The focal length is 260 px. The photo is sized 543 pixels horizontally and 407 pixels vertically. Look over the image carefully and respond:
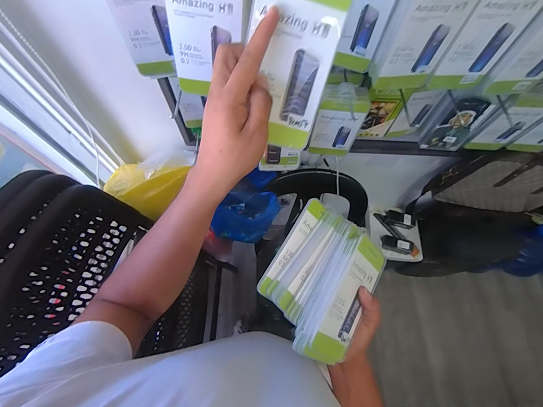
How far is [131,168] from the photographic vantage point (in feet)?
2.405

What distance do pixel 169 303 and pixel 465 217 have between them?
1.189 metres

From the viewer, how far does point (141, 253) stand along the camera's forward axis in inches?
13.18

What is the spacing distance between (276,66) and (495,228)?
1228 millimetres

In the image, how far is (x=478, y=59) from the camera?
0.392 metres

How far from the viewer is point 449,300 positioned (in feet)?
4.565

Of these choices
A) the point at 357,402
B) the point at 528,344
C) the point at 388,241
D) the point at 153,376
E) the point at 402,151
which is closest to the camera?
the point at 153,376

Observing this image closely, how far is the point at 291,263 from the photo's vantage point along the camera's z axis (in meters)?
0.386

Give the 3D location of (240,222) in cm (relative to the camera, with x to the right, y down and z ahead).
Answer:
(-9.2, 5.6, 76.3)

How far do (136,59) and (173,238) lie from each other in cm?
29.9

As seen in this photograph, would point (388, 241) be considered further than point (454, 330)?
No

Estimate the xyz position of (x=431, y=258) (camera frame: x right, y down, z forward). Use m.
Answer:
(0.719, 0.248, 1.181)

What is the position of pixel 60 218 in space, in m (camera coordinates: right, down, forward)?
(-0.370, 0.026, 0.460)

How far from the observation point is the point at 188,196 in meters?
0.297

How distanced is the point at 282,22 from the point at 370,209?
1.126m

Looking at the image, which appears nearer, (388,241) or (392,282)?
(388,241)

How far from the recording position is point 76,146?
79.5cm

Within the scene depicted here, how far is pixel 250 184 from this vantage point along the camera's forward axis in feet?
2.702

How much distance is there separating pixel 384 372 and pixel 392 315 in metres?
0.275

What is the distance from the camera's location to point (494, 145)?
629mm

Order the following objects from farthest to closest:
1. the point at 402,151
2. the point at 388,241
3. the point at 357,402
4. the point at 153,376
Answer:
the point at 388,241 → the point at 402,151 → the point at 357,402 → the point at 153,376

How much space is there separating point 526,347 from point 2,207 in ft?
6.859

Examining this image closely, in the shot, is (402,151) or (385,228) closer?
(402,151)
